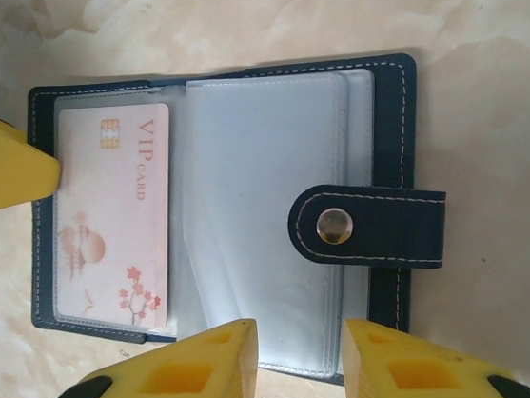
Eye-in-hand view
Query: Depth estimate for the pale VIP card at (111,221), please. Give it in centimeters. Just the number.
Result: 14.9
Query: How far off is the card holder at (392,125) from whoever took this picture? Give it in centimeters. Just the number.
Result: 11.6
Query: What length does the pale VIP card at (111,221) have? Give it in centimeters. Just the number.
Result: 9.0
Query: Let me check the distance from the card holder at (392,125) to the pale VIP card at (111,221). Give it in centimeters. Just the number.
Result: 11.4
